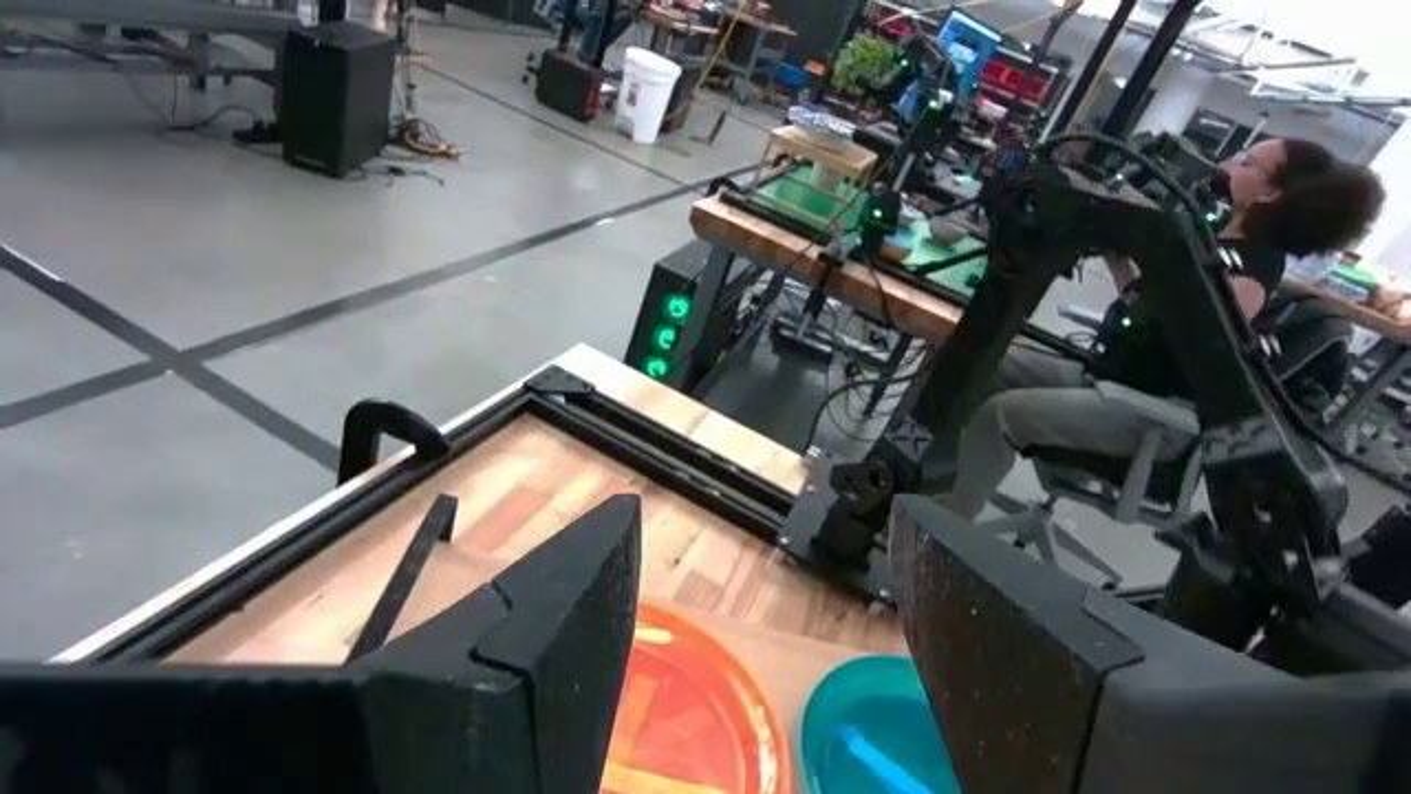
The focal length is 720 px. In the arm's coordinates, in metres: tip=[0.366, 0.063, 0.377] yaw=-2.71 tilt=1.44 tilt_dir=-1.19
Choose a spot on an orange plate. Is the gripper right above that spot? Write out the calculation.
Orange plate: at (697, 731)
Spot straight below the gripper: below the picture
Gap right in the picture ≈ 0.058 m
Gap up in the picture ≈ 0.145 m
Picture right, in the arm's axes = (cos(yaw), sin(yaw)) = (cos(-2.71), sin(-2.71)) = (-0.908, -0.418)
Picture up, in the arm's axes = (-sin(yaw), cos(yaw)) = (0.418, -0.908)
Move = gap right × picture right + gap up × picture up = 0.058 × (-0.908, -0.418) + 0.145 × (0.418, -0.908) = (0.008, -0.156) m
Goal = tip + move = (0.366, 0.063) + (0.008, -0.156) = (0.374, -0.093) m
Distance to move = √(0.008² + (-0.156)²) = 0.156 m
Lined up (within 0.02 m)? 0.156 ≥ 0.02, so no
